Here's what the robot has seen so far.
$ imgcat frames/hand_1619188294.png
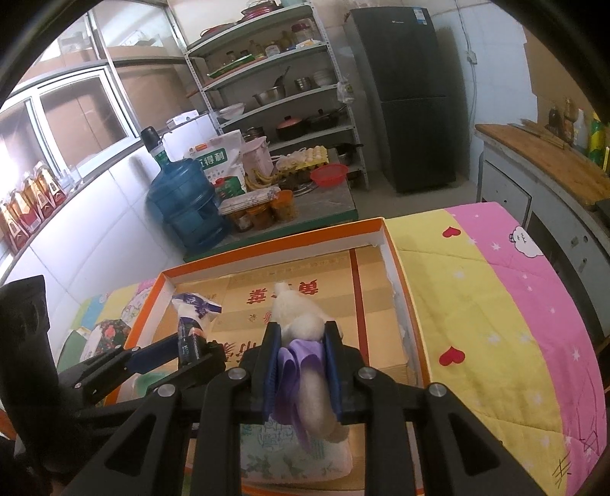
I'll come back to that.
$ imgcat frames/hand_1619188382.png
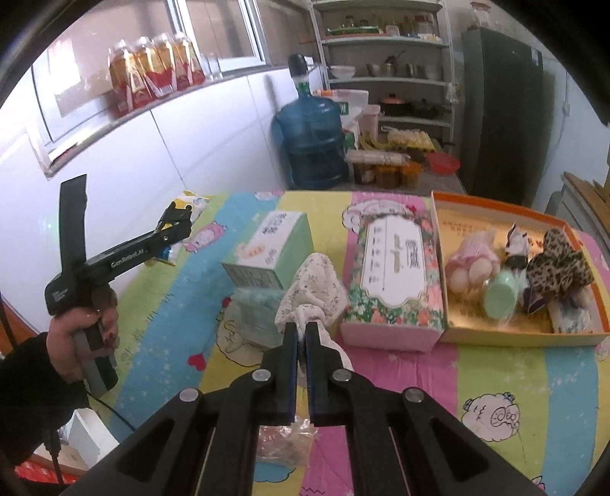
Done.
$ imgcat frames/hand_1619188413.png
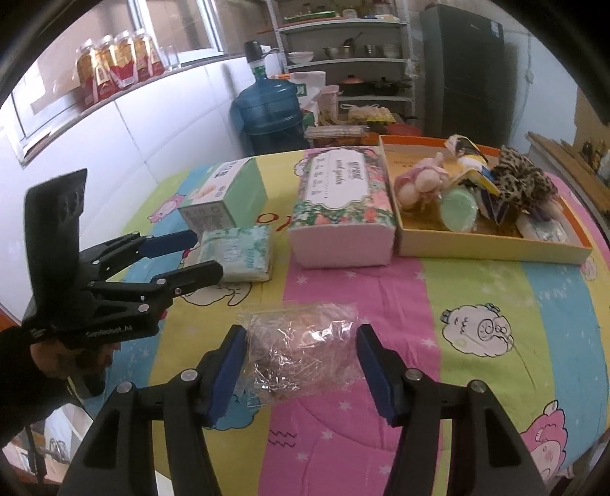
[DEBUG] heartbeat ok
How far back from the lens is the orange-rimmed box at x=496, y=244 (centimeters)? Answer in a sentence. The camera sees the orange-rimmed box at x=496, y=244 at a depth of 16.4 cm.
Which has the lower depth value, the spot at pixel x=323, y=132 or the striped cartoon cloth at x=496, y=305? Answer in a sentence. In the comparison between the spot at pixel x=323, y=132 and the striped cartoon cloth at x=496, y=305, the closer to the camera is the striped cartoon cloth at x=496, y=305.
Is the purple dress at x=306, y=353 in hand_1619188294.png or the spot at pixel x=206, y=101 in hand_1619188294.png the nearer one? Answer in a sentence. Out of the purple dress at x=306, y=353 in hand_1619188294.png and the spot at pixel x=206, y=101 in hand_1619188294.png, closest to the camera is the purple dress at x=306, y=353 in hand_1619188294.png.
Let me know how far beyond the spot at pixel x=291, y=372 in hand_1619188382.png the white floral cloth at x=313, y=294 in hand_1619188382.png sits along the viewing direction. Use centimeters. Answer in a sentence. Measured from the camera, the white floral cloth at x=313, y=294 in hand_1619188382.png sits behind the spot at pixel x=291, y=372 in hand_1619188382.png by 5.7 cm.
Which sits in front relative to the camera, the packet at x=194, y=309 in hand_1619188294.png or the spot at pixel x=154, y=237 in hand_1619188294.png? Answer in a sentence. Between the packet at x=194, y=309 in hand_1619188294.png and the spot at pixel x=154, y=237 in hand_1619188294.png, the one that comes first in depth is the packet at x=194, y=309 in hand_1619188294.png.
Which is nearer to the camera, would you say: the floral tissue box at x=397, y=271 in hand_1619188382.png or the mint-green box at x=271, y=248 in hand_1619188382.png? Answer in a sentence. Of the two, the floral tissue box at x=397, y=271 in hand_1619188382.png and the mint-green box at x=271, y=248 in hand_1619188382.png, the one nearest the camera is the floral tissue box.
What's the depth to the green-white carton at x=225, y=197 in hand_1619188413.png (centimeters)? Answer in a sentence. The green-white carton at x=225, y=197 in hand_1619188413.png has a depth from the camera of 21.4 cm.
